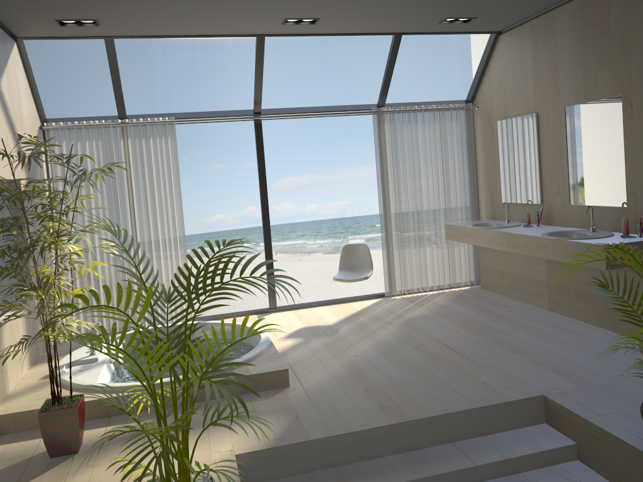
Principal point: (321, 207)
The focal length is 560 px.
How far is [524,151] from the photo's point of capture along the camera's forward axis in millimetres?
5495

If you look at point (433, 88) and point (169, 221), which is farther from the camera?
point (433, 88)

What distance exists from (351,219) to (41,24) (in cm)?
1259

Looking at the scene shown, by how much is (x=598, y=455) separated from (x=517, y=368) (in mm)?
897

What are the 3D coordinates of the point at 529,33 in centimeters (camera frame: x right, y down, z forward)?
(198, -166, 529)

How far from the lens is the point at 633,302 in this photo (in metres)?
2.73

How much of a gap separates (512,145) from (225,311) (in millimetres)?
11949

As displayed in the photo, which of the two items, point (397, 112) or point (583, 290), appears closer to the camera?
point (583, 290)

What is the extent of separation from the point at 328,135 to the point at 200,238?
4.75 metres

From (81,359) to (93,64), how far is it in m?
12.1

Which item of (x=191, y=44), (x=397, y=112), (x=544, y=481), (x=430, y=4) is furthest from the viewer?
(x=191, y=44)

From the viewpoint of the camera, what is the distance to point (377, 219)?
1643 centimetres

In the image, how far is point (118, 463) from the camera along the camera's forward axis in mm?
2874

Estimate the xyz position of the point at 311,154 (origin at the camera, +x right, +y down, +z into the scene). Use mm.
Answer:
(-285, -1552, 16283)

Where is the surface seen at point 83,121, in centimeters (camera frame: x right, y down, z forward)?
(-227, -82, 529)

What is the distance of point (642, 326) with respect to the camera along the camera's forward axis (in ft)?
8.73

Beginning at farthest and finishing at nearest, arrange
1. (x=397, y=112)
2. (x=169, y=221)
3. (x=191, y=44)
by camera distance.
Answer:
(x=191, y=44) > (x=397, y=112) > (x=169, y=221)

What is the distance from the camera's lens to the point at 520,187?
5610mm

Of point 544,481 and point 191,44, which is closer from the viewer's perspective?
point 544,481

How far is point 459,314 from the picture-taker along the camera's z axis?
528 centimetres

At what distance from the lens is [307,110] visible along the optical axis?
596 cm

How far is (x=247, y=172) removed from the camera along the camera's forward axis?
16044 mm

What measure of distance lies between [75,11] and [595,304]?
184 inches
